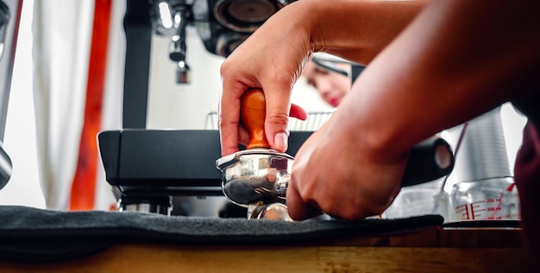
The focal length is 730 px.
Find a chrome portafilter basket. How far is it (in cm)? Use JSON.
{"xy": [274, 167], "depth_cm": 64.8}
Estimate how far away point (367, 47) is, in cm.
80.2
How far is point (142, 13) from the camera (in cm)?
114.6
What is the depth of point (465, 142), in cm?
98.4
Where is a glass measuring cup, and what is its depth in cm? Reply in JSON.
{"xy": [486, 199], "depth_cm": 85.5}
